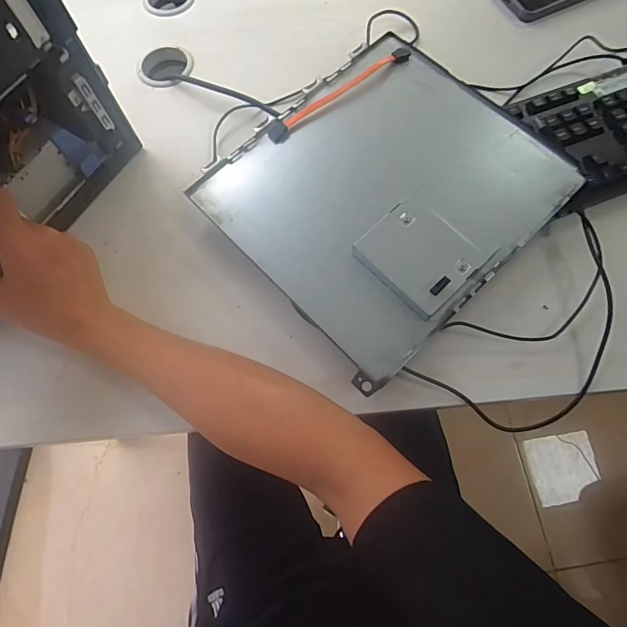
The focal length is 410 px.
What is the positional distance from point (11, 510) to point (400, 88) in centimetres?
127.1

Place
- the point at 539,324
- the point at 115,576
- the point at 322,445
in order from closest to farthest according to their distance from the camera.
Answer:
the point at 322,445 → the point at 539,324 → the point at 115,576

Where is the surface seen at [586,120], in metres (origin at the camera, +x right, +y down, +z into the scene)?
(0.279, -0.197, 0.415)

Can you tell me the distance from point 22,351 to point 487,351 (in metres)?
0.432

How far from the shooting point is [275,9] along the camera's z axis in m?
0.525

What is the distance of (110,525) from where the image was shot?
101.8cm

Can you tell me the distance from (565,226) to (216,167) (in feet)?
1.156

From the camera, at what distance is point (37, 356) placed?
1.254 feet

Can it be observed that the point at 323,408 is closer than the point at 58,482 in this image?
Yes

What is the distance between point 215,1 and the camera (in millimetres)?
536

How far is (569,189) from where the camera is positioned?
0.374 m

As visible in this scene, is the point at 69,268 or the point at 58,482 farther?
the point at 58,482

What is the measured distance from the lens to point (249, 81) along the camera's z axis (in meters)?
0.485

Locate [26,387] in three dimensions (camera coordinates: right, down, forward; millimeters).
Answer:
(-266, 69, 375)

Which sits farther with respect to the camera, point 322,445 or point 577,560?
point 577,560

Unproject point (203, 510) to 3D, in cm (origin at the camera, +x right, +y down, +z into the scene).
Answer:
(-15.9, 28.4, 58.5)

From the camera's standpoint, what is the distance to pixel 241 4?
532 mm

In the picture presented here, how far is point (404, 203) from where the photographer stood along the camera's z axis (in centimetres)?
37.0

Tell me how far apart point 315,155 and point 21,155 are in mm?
270

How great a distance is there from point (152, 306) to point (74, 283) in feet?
0.236

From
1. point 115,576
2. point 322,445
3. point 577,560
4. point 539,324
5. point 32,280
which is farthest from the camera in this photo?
point 577,560

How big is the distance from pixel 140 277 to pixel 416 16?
47.1cm

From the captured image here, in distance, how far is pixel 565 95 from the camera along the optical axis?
1.411 feet
